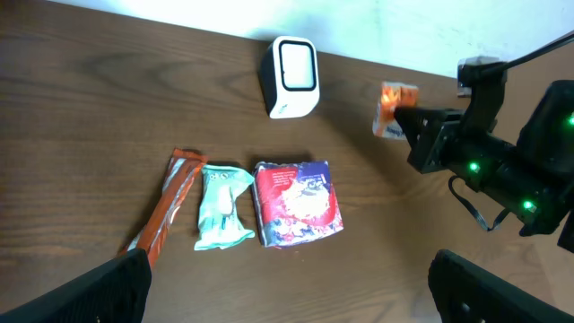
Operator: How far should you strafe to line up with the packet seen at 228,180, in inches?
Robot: left: 3.5
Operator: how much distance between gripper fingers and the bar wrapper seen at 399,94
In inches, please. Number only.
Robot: 14.0
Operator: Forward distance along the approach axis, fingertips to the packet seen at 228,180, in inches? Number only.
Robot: 11.6
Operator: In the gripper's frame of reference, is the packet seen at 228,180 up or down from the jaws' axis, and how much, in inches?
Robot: down: 5.4
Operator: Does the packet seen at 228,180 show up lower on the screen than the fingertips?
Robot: no
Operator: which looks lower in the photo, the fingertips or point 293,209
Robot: the fingertips
